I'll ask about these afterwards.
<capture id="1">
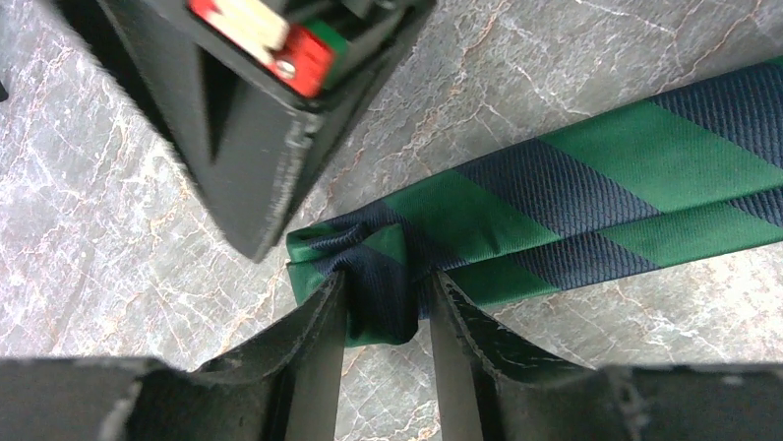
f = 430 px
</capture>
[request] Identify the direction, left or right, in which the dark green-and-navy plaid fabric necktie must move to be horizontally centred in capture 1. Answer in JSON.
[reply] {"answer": "left"}
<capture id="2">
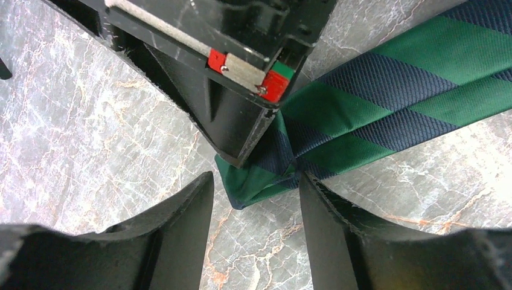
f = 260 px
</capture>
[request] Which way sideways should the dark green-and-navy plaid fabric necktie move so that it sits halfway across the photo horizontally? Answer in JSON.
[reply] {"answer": "left"}
